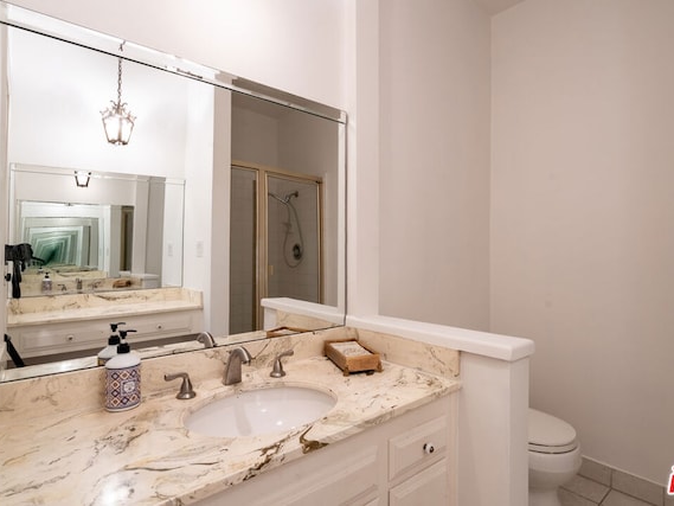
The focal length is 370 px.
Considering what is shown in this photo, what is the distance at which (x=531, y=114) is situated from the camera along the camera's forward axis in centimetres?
225

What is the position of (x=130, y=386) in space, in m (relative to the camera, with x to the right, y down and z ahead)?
(-0.55, 0.36, 1.02)

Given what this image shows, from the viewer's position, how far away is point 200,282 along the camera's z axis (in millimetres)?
1302

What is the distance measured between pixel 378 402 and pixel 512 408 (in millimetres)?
432

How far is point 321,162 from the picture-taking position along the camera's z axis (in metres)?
1.60

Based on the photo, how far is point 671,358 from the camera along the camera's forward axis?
5.72 feet

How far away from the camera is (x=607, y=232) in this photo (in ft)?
6.39

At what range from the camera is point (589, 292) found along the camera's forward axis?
2.01m

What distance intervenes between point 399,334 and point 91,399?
98 centimetres

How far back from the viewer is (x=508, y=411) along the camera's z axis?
113cm

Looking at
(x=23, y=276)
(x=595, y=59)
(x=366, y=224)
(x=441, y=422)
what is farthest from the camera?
(x=595, y=59)

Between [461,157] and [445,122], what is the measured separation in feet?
0.77

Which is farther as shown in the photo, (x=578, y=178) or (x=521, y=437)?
(x=578, y=178)

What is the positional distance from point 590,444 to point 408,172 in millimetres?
1778

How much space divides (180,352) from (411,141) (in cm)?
146

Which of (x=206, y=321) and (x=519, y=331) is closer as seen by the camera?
(x=206, y=321)

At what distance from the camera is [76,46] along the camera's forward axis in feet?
3.43

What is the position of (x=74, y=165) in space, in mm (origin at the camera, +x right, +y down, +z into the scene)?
(-751, -250, 1084)

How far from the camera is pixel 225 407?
1.15 metres

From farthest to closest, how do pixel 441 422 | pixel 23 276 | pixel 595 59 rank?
1. pixel 595 59
2. pixel 441 422
3. pixel 23 276

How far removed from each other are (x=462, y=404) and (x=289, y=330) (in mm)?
686

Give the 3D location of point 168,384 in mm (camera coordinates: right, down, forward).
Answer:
(-510, 400, 1146)
